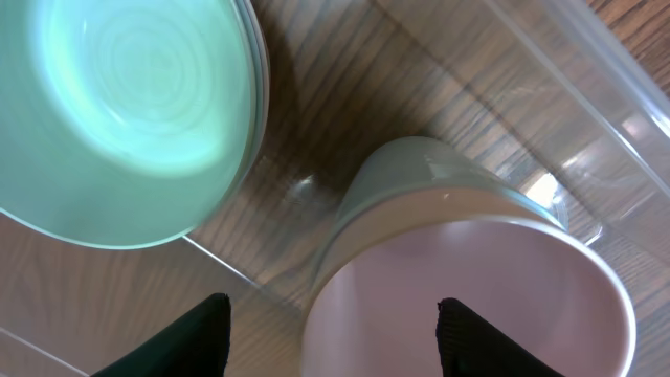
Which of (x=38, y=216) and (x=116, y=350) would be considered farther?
(x=116, y=350)

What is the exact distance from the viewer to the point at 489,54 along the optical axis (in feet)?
0.486

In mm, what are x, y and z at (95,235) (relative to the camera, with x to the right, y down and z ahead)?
(-92, 18, 129)

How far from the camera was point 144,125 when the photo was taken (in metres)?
0.155

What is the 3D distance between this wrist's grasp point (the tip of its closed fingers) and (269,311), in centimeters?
14.2

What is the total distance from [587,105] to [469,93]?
0.176 ft

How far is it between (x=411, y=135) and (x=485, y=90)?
0.038 metres

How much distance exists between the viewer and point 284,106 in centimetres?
16.5

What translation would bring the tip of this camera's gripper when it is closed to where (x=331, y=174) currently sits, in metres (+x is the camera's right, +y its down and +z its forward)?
(-0.002, -0.041, 0.083)

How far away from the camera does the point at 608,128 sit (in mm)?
156

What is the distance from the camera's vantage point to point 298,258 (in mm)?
202

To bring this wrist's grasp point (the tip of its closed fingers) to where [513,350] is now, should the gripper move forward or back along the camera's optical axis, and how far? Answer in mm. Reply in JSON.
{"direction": "back", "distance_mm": 31}

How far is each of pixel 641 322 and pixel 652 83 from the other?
142 mm

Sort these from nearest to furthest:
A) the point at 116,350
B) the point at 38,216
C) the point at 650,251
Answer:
the point at 38,216
the point at 650,251
the point at 116,350

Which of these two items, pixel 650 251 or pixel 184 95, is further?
pixel 650 251

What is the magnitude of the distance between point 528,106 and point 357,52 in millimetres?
82

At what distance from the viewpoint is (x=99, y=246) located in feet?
0.414

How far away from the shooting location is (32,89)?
140mm

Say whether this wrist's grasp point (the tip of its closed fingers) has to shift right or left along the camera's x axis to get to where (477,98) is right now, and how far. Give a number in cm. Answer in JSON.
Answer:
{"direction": "right", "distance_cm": 6.6}

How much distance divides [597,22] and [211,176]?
173 mm

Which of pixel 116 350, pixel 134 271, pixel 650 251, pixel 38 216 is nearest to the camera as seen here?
pixel 38 216

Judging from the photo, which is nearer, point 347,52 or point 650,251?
point 347,52

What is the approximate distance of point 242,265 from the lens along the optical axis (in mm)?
208

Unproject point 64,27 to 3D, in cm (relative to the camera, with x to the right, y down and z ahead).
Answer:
(-11.2, -6.7, 13.9)

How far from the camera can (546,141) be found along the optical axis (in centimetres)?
16.1

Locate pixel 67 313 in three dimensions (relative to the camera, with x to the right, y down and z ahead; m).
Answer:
(-0.193, 0.089, 0.242)

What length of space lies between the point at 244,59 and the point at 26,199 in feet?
0.324
